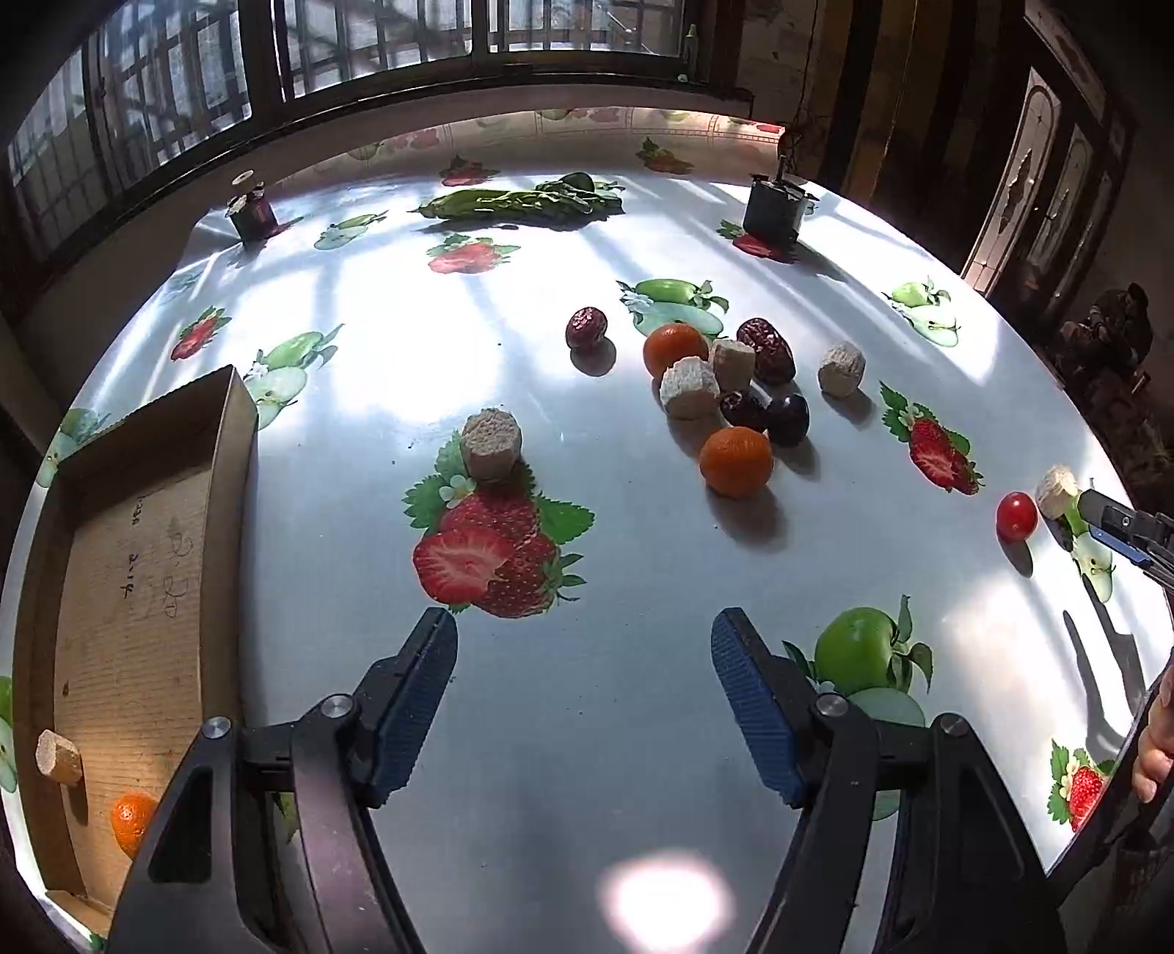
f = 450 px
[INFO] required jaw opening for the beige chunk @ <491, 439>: 2.5cm
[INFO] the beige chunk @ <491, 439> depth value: 18.5cm
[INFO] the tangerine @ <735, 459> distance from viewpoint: 17.7cm
